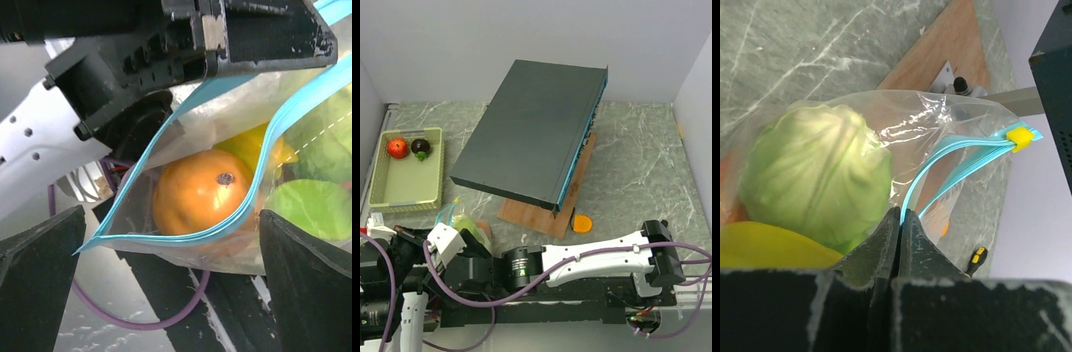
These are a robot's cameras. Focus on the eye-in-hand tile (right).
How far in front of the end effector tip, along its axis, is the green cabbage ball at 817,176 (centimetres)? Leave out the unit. 5
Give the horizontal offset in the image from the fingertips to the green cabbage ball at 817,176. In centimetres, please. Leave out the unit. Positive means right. -6
